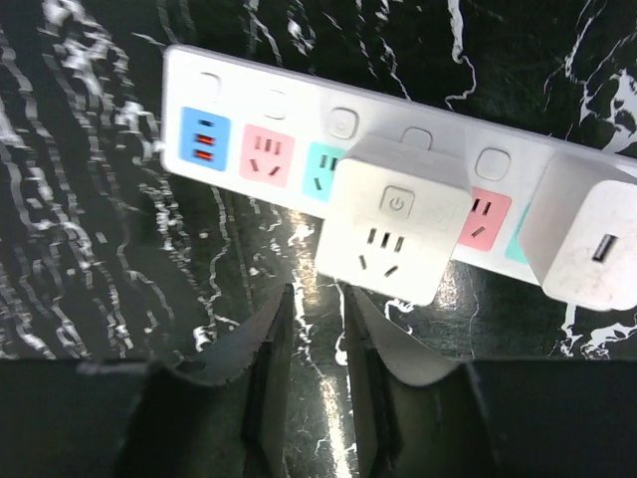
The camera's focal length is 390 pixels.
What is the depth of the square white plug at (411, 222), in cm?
16.7
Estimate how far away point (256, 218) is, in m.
0.289
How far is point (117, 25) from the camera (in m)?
0.261
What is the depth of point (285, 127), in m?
0.227
